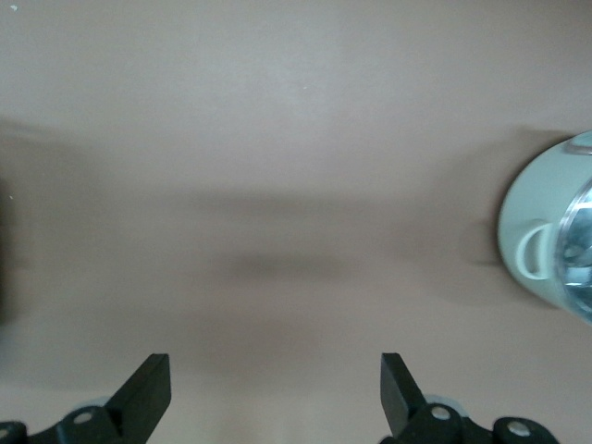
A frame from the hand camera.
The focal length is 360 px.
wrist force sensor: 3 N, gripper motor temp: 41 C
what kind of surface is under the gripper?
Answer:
Plain, smooth light greyish-beige surface
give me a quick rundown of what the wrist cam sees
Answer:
A mostly empty, pale greyish-beige surface with soft shadows across it. A pale mint pot with a side handle and a clear lid is cut off by the right edge, and two black gripper fingers come in from the bottom. There's also a dark shadowy patch at the left edge.
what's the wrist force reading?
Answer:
The wrist force sensor reads 3 N.
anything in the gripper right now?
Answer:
No, the fingers are open and nothing is between them.
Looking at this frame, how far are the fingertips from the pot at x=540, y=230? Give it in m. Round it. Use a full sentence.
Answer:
The gap from the gripper tips to the pot at x=540, y=230 is around 0.39 meters.
